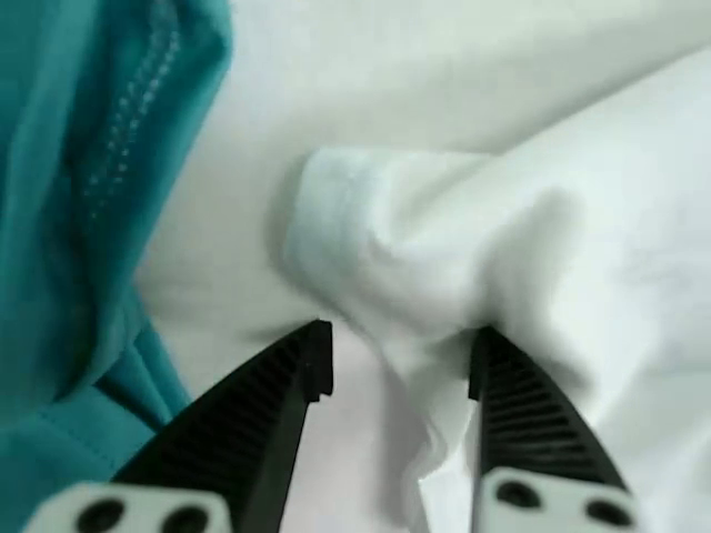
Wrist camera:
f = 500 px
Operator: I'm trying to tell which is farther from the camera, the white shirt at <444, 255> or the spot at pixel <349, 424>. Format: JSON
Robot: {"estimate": "spot at pixel <349, 424>"}
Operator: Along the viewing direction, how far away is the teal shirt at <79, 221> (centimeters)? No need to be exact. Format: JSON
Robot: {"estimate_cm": 11}
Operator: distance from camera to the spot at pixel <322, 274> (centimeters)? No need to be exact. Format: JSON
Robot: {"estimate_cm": 12}
